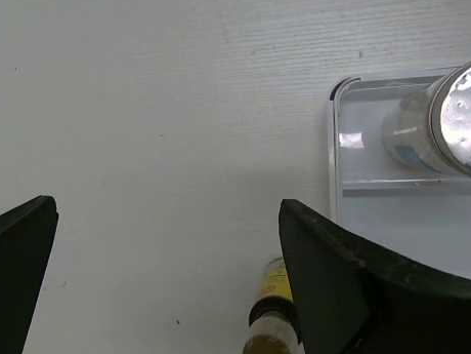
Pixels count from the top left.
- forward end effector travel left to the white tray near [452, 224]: 79 mm
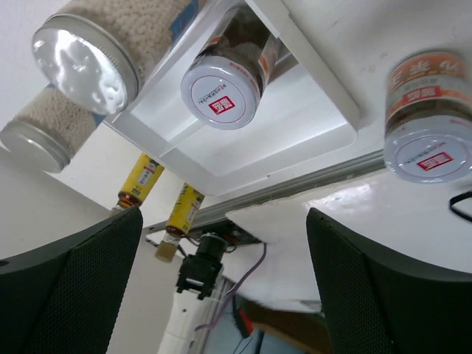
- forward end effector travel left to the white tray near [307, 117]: 185 mm
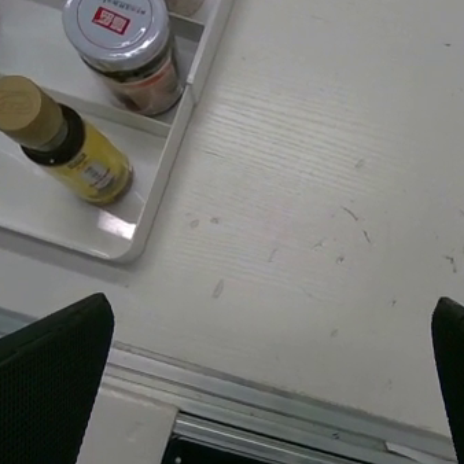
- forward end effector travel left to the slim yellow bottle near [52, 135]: 137 mm
